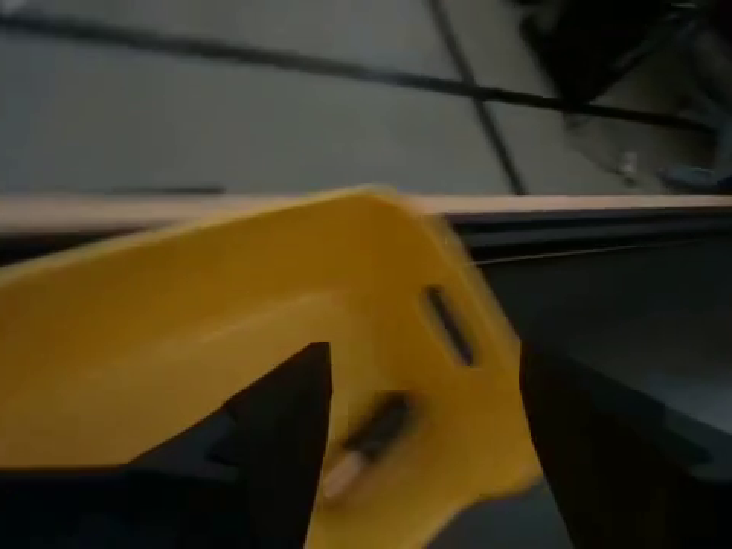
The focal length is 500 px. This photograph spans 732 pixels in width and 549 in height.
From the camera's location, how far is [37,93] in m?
1.101

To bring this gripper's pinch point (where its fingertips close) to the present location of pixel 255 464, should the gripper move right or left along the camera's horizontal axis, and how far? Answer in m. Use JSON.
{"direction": "left", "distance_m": 0.026}

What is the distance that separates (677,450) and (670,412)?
1.3cm

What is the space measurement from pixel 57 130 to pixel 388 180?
841 millimetres

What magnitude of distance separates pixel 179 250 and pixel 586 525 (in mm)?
113

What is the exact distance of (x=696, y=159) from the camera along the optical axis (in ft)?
8.382

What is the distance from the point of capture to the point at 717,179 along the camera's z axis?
2.387 metres

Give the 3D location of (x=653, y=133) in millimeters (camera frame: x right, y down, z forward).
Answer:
(1457, -715, 2463)

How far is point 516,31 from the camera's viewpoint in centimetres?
230.1

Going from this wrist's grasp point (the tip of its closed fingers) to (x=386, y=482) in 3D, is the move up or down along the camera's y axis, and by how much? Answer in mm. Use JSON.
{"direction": "down", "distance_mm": 52}

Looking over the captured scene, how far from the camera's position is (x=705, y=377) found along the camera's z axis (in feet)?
1.023

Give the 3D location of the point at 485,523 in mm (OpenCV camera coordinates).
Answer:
(49, 101, 197)

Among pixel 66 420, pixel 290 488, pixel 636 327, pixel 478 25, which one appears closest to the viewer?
pixel 290 488

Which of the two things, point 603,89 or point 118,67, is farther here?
point 603,89

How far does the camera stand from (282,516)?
71mm

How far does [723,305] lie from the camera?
36.2cm

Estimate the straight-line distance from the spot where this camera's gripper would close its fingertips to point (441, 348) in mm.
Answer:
70

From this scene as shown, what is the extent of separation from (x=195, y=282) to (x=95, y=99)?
1.232m

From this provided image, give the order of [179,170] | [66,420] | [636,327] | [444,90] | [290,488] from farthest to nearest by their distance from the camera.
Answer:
[444,90]
[179,170]
[636,327]
[66,420]
[290,488]

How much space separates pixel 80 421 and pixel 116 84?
1.281m

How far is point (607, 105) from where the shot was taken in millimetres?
2370

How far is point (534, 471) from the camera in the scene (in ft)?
0.472

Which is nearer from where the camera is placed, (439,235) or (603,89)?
(439,235)

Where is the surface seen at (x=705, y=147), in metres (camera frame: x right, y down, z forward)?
(1.884, -0.707, 2.687)

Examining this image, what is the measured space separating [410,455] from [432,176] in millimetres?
1471

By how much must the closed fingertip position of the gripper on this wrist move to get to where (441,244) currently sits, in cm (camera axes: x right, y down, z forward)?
(1.4, -3.0, 6.1)
